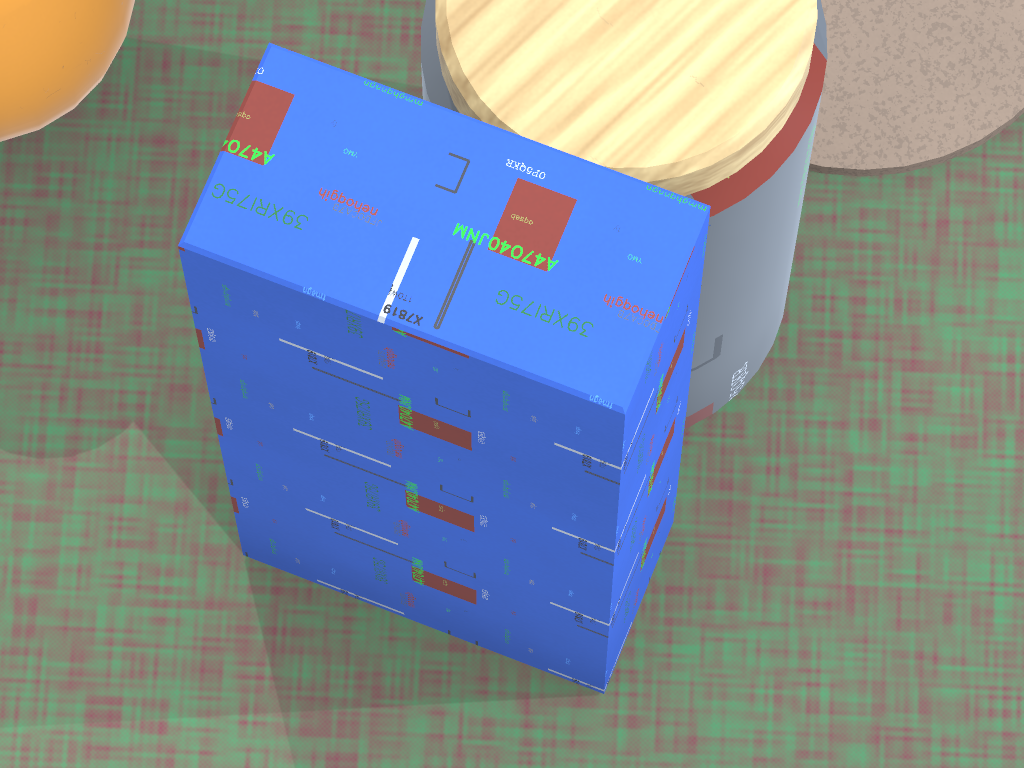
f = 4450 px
The z-distance from the camera to the box near column 445, row 362 is 73.9 centimeters.
From the look of it, the point at column 958, row 119 is 93.8 centimeters from the camera.
Between the point at column 859, row 660 and the point at column 568, row 242, the one more in the foreground is the point at column 568, row 242.
Between the point at column 817, row 187 and the point at column 656, row 62, the object deeper in the scene is the point at column 817, row 187.
